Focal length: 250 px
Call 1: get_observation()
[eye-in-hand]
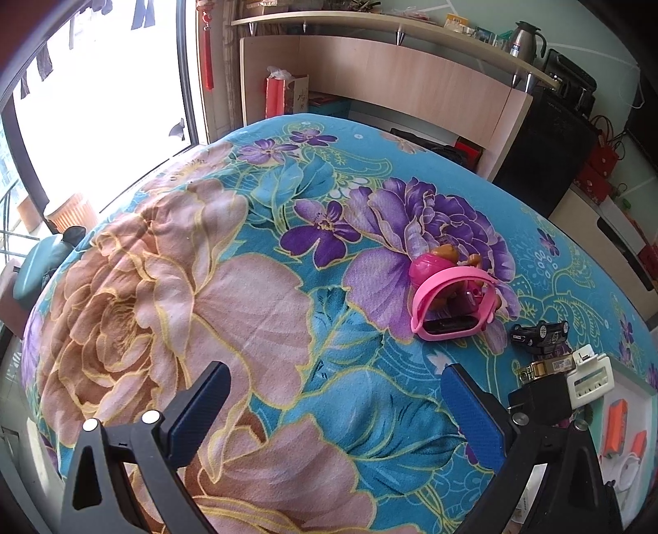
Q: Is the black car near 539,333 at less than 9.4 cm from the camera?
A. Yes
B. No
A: B.
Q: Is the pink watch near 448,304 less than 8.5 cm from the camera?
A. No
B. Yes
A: A.
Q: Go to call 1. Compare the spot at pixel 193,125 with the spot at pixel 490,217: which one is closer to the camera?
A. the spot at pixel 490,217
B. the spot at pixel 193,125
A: A.
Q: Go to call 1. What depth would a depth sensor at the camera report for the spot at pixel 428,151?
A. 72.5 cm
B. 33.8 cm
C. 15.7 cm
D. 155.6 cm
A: B.
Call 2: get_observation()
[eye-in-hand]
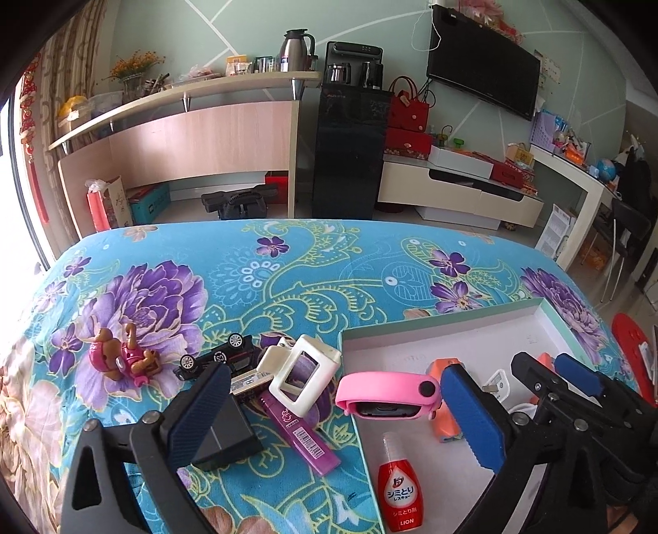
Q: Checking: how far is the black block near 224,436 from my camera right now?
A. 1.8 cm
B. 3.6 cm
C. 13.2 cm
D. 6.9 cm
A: C.
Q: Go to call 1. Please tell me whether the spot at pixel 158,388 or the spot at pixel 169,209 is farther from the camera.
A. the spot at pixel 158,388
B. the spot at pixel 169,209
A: B.
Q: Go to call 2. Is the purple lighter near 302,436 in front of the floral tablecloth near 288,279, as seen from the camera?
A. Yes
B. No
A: A.
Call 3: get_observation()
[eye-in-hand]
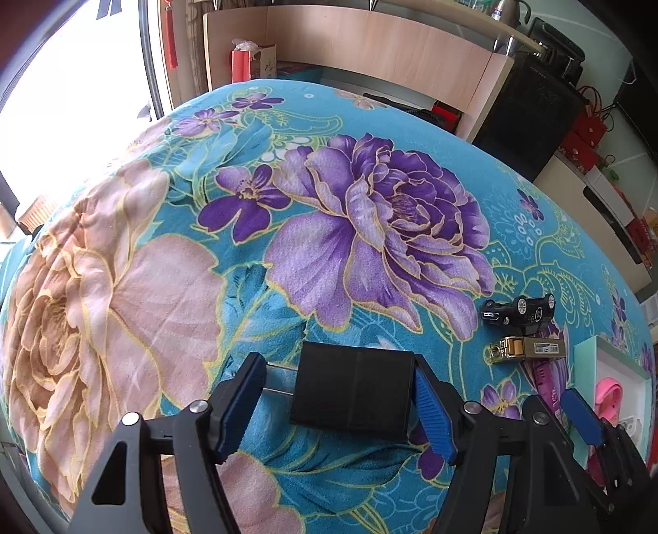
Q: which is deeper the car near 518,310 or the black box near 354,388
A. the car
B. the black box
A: A.
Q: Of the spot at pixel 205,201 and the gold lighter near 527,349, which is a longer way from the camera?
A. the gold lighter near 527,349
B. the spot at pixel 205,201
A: B.
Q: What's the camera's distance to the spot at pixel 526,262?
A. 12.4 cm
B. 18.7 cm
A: B.
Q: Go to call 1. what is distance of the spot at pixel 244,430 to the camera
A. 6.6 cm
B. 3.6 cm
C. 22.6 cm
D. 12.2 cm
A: D.
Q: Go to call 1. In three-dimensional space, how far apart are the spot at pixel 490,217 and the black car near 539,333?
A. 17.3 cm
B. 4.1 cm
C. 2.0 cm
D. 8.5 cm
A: A.
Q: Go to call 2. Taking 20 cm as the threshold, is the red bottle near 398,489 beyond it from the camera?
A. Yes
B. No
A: B.
